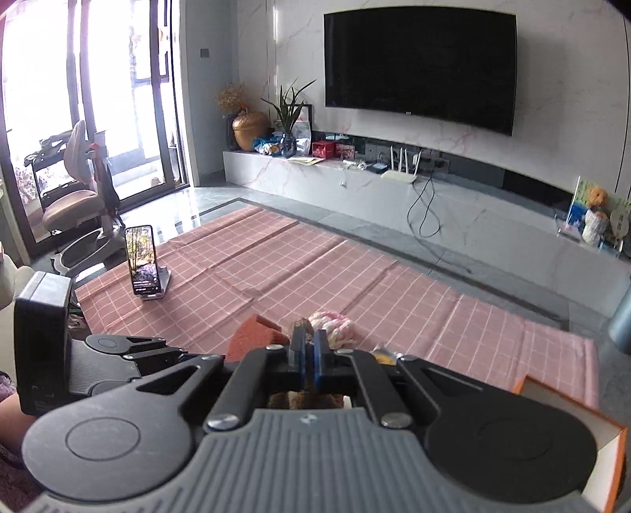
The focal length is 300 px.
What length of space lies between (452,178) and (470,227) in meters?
0.36

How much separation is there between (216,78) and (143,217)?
1.38 metres

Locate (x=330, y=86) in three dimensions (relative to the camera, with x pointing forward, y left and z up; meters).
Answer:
(1.650, -0.120, 1.163)

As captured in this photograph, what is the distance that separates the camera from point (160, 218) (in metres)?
1.96

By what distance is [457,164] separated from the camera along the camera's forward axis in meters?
1.49

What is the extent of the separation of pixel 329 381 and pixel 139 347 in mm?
197

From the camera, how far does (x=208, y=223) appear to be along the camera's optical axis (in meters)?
0.90

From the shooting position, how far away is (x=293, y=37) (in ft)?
5.55

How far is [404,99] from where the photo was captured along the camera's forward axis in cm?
140.6

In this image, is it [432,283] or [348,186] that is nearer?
[432,283]

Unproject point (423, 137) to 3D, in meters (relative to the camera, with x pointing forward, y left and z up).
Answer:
(1.541, -0.663, 0.764)

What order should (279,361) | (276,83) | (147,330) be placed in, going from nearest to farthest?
(279,361)
(147,330)
(276,83)

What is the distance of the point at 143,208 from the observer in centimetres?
212.9

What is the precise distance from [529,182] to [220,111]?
8.159 ft

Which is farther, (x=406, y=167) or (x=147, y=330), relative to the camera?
(x=406, y=167)

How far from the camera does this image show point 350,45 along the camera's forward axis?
4.626ft

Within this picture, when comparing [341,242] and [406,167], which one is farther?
[406,167]

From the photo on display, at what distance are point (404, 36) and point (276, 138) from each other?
1.28 metres

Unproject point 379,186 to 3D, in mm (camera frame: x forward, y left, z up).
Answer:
(1612, -387, 461)

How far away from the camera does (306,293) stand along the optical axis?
0.61 m

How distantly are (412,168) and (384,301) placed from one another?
4.267 ft

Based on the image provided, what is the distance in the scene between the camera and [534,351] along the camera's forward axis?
43.5cm

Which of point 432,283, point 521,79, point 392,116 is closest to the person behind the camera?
point 432,283
